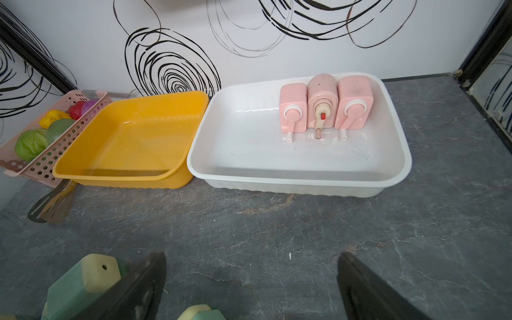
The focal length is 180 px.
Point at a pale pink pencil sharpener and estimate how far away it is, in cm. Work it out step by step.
Position in the image: (294, 99)
Endpoints: (279, 112), (307, 112)
Span in pixels = 307 - 279 = 28 px
True span ~ 5.3 cm
Depth = focal length * true span / span in pixels = 180 * 5.3 / 28 = 34.1 cm
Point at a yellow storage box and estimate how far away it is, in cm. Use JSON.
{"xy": [130, 149], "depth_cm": 49.9}
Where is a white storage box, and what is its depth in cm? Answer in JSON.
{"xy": [242, 156], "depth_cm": 39.6}
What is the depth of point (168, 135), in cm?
49.4
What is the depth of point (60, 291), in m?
0.24
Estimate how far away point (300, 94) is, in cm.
35.1
